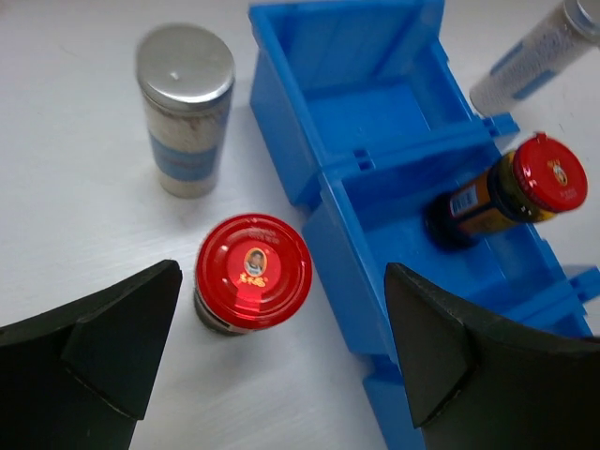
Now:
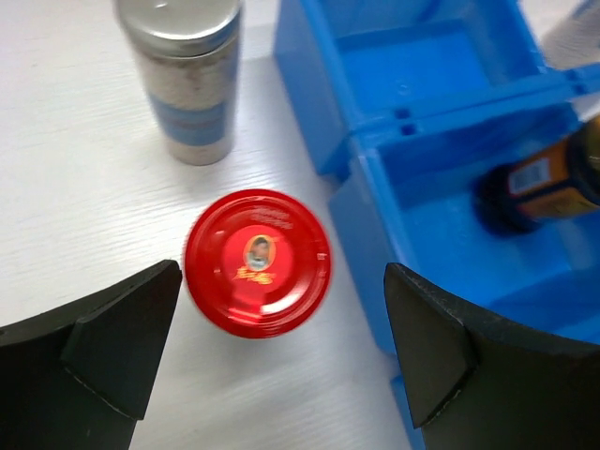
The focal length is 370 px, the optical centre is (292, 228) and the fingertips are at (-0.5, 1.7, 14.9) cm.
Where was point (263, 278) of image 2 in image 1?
[259, 282]
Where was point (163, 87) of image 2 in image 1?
[168, 135]
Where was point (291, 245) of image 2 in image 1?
[279, 255]
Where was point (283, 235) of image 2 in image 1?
[273, 248]
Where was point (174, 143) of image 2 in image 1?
[171, 180]
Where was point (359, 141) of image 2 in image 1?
[327, 174]
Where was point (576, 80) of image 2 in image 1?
[490, 126]
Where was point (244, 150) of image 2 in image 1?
[227, 185]
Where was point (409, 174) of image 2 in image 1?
[369, 202]
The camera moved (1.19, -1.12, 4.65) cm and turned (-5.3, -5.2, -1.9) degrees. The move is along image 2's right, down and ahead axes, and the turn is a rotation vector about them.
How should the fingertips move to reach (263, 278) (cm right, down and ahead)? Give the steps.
Same point in image 1: (259, 282)
Lens distortion: small
With the camera's turn undone = (259, 282) rotated by (5.3, 5.2, 1.9) degrees = (292, 247)
Shift in y = 247 - 278 = -31 px
Pixels from centre = 247 - 228 = 19 px
Depth = (focal length · move down - pixels from centre · move ahead) / shift = (370 · (-1.12) - 19 · 4.65) / (-31) = (-414.4 - 88.35) / (-31) = -502.75 / (-31) = 16.2 cm
Right of the camera = (x - centre x) · depth / focal length = (263 - 292) · 16.2 / 370 = -1.3 cm
Down from the camera = (y - centre y) · depth / focal length = (278 - 228) · 16.2 / 370 = 2.2 cm
From the fingertips = (right, down, depth) - fingertips = (-1.3, 2.2, 16.2) - (-0.5, 1.7, 14.9) = (-0.8, 0.5, 1.3) cm
Would closing now pinch that exact spot? maybe
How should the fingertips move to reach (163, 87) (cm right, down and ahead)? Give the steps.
Same point in image 1: (168, 135)
Lens distortion: small
With the camera's turn undone = (168, 135) rotated by (5.3, 5.2, 1.9) degrees = (205, 97)
Shift in x = 205 - 163 = 42 px
Pixels from centre = 205 - 292 = -87 px
Depth = (focal length · move right - pixels from centre · move ahead) / shift = (370 · 1.19 - (-87) · 4.65) / 42 = (440.3 - (-404.55)) / 42 = 844.85 / 42 = 20.1 cm
Right of the camera = (x - centre x) · depth / focal length = (163 - 292) · 20.1 / 370 = -7.0 cm
Down from the camera = (y - centre y) · depth / focal length = (87 - 228) · 20.1 / 370 = -7.7 cm
From the fingertips = (right, down, depth) - fingertips = (-7.0, -7.7, 20.1) - (-0.5, 1.7, 14.9) = (-6.5, -9.4, 5.2) cm
Would closing now pinch that exact spot? no
